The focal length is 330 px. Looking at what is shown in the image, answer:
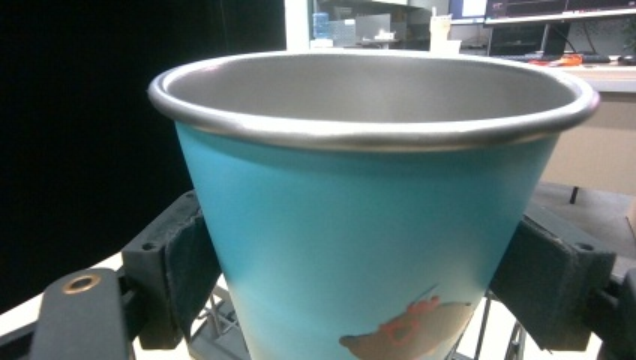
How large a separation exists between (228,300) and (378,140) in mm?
301

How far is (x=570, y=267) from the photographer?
0.064 meters

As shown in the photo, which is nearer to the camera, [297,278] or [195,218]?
[297,278]

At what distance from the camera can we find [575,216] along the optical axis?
1602 millimetres

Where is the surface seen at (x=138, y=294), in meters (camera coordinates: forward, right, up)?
(0.066, -0.036, -0.023)

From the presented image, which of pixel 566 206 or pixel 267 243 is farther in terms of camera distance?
pixel 566 206

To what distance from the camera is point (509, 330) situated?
291 millimetres

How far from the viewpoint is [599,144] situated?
1.130m

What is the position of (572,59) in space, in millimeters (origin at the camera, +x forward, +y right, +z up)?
(1156, 911, 431)

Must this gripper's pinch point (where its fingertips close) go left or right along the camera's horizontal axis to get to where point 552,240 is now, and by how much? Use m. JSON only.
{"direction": "right", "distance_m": 0.041}

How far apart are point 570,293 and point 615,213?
2092 millimetres

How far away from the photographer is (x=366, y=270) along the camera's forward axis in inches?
2.04

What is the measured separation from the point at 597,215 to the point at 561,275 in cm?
203.8

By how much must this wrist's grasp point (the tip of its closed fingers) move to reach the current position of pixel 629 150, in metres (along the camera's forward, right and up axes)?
(0.981, 1.043, 0.104)

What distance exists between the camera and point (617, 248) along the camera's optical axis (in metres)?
1.366

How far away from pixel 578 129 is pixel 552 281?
1400mm

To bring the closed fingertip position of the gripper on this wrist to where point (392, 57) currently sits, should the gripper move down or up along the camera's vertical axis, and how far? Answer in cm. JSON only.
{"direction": "up", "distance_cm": 4.9}

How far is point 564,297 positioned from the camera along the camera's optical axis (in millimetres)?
66

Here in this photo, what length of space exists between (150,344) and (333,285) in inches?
1.83

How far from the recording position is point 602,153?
113.5cm

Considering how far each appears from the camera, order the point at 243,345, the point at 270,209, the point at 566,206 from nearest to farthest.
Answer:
the point at 270,209 → the point at 243,345 → the point at 566,206

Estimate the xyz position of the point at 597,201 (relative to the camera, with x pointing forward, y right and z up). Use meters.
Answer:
(1.714, 1.485, -0.117)

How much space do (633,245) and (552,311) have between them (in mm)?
1857

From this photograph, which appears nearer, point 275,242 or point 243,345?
point 275,242

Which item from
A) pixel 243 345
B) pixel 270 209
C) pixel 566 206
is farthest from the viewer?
pixel 566 206

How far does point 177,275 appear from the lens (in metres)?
0.069

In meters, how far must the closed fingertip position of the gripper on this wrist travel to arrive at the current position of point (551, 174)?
1.439
